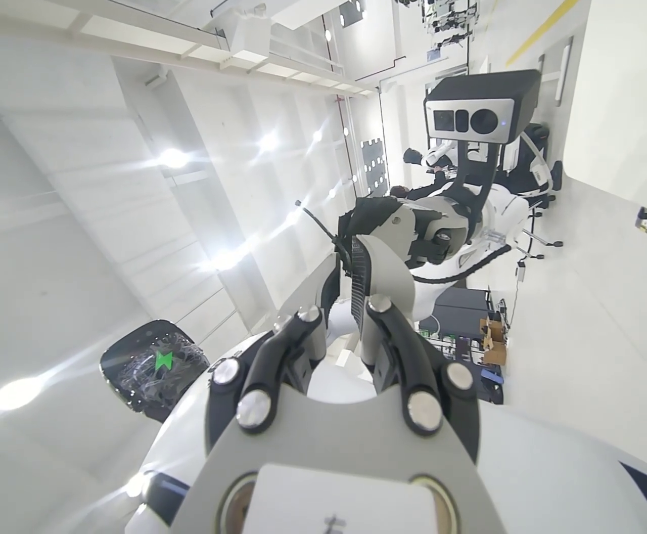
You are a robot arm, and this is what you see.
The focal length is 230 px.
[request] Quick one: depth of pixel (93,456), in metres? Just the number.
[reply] 3.002
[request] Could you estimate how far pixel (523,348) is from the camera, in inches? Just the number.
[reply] 115.0
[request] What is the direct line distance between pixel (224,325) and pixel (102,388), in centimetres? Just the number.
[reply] 210.2
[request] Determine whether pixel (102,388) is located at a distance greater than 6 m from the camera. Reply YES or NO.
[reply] NO
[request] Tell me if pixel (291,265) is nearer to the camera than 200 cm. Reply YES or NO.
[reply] NO
